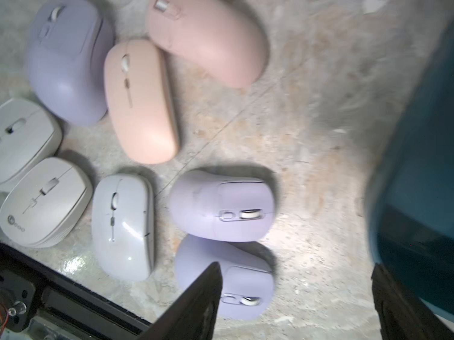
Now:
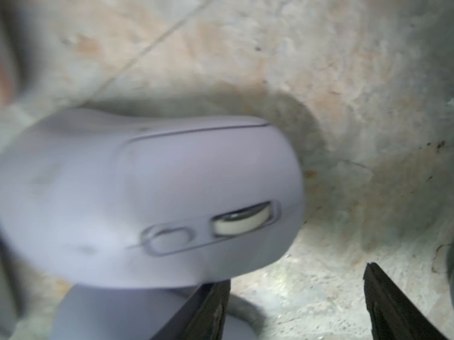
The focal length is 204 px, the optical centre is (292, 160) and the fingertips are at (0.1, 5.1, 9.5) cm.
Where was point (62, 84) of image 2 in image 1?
[191, 147]
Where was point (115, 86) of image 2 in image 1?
[208, 145]
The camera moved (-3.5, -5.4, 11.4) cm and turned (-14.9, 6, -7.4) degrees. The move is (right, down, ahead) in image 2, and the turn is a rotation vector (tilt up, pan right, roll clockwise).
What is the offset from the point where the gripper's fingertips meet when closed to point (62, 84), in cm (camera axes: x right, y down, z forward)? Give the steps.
Match in image 1: (191, 147)
Lens distortion: small
Corrected for the turn = (191, 147) rotated by (14.9, -6, 7.4) degrees = (162, 73)
Shift in x = 162 - 62 = 100 px
Pixels from centre = 162 - 292 = -130 px
Depth = (focal length * move right - pixels from centre * move ahead) / shift = (204 * (-3.5) - (-130) * 11.4) / 100 = (-714 - (-1482)) / 100 = 768 / 100 = 7.7 cm
Right of the camera ~ -8.7 cm
Down from the camera ~ -2.7 cm
From the fingertips = (right, down, depth) - fingertips = (-8.7, -2.7, 7.7) - (0.1, 5.1, 9.5) = (-8.8, -7.8, -1.8) cm
Between the fingers? no
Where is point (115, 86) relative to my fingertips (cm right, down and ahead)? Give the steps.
Match in image 1: (208, 145)
Lens distortion: small
Corrected for the turn = (208, 145) rotated by (14.9, -6, 7.4) degrees = (182, 73)
Shift in x = 182 - 115 = 67 px
Pixels from centre = 182 - 292 = -110 px
Depth = (focal length * move right - pixels from centre * move ahead) / shift = (204 * (-3.5) - (-110) * 11.4) / 67 = (-714 - (-1254)) / 67 = 540 / 67 = 8.1 cm
Right of the camera ~ -7.1 cm
Down from the camera ~ -2.7 cm
From the fingertips = (right, down, depth) - fingertips = (-7.1, -2.7, 8.1) - (0.1, 5.1, 9.5) = (-7.2, -7.8, -1.4) cm
Between the fingers? no
